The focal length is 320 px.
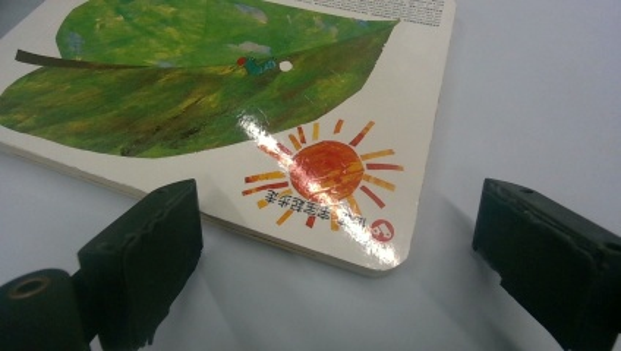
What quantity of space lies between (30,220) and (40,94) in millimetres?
50

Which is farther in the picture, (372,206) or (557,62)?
(557,62)

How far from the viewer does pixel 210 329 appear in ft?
0.29

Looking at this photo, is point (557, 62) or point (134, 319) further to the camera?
point (557, 62)

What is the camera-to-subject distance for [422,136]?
0.11 meters

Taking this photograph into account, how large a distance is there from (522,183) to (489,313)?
0.151 ft

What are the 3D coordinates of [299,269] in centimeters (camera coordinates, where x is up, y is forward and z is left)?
(-2.8, 9.6, 0.3)

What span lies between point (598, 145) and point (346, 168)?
92 millimetres

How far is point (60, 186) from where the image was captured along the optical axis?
11.4 centimetres

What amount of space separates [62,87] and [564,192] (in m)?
0.19

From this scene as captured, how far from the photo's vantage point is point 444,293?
3.57 inches

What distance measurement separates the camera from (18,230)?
0.11 m

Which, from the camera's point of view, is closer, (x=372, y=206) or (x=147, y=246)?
(x=147, y=246)

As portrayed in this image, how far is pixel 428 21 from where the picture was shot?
140 millimetres

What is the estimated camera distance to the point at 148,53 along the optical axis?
0.13 metres

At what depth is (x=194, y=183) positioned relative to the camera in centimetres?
8.3

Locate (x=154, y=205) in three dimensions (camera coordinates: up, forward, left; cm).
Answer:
(-0.6, 7.0, 3.4)

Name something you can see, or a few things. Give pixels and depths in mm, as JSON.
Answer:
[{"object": "book", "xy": [330, 171], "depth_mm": 105}]
